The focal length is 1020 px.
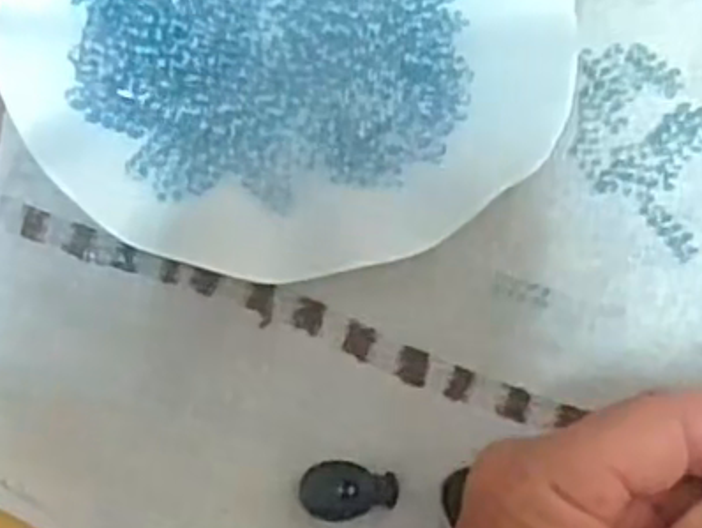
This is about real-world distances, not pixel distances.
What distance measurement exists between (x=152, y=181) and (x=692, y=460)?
174 millimetres

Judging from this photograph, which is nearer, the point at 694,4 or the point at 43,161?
the point at 43,161

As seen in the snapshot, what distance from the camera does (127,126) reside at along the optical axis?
0.319 meters

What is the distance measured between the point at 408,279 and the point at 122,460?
104 mm

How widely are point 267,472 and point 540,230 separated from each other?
11.6 centimetres

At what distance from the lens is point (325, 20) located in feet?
1.102

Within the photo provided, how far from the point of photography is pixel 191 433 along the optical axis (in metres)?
0.309

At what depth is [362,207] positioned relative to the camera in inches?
12.43

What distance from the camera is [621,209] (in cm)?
33.5

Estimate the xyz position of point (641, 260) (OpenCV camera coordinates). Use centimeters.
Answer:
(9.3, -0.1, 33.1)

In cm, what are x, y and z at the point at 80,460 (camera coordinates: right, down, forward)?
(-8.1, 5.9, 30.5)

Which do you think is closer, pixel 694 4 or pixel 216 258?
pixel 216 258

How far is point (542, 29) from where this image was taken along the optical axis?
33.1 centimetres

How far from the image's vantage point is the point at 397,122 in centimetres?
32.5

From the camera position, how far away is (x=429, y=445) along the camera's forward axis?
314 millimetres

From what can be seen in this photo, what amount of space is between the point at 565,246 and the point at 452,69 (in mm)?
68

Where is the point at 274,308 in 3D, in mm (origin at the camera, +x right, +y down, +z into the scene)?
(-24, 14, 322)

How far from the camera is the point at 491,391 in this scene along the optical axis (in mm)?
319

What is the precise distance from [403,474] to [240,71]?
13.7 cm

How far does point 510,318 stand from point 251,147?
3.88 inches
